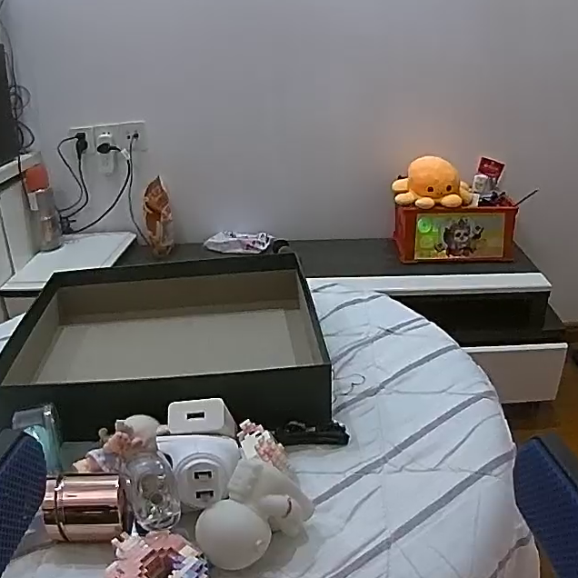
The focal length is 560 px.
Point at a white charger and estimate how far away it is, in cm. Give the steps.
Position in the image: (198, 416)
Edges: (167, 415), (232, 417)
Apparent size = √((232 − 167)² + (417 − 415)²) = 65 px
True size ≈ 4.6 cm
Depth = focal length × true size ÷ apparent size = 560 × 4.6 ÷ 65 = 39.6 cm
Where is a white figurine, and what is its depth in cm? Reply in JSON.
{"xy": [251, 512], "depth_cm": 31.4}
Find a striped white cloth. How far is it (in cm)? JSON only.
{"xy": [378, 557], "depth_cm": 30.7}
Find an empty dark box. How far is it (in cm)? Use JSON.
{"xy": [169, 339], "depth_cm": 57.1}
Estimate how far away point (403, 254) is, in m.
1.541
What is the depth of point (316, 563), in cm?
30.7
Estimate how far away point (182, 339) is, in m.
0.570
